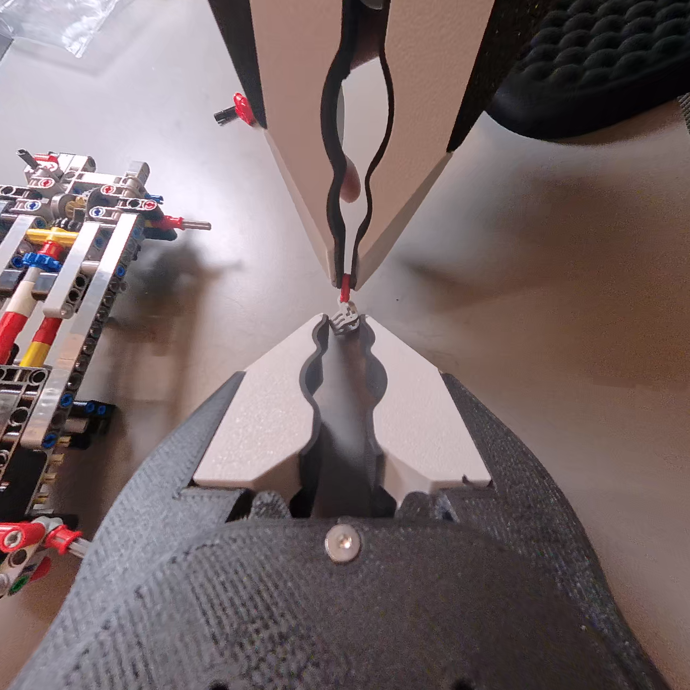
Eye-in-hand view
### Is the small grey connector at (x=346, y=320) more distant from the camera than 3 inches?
[1] Yes [2] No
[1] Yes

### Can you tell how far the spot at pixel (x=668, y=351) is from the camera?
[1] 5 inches [2] 37 inches [3] 19 inches [4] 10 inches
[1] 5 inches

### For this image, determine the depth of the half-built car chassis at (x=63, y=291).
[1] 3 inches [2] 5 inches
[2] 5 inches

### What distance is the red pin at (x=346, y=286) from the camera at (inches)?
5 inches.

### What distance separates the spot at pixel (x=42, y=192) from the camera?
[1] 4 inches [2] 6 inches [3] 2 inches [4] 1 inch
[2] 6 inches

### I want the one farther from the camera, the spot at pixel (x=77, y=424) or the spot at pixel (x=284, y=165).
[1] the spot at pixel (x=284, y=165) [2] the spot at pixel (x=77, y=424)
[2] the spot at pixel (x=77, y=424)

### Depth estimate for the spot at pixel (x=108, y=214), please.
[1] 3 inches [2] 6 inches
[2] 6 inches

### Camera-to-spot at pixel (x=688, y=86) range?
[1] 3 inches [2] 4 inches [3] 7 inches [4] 10 inches
[3] 7 inches

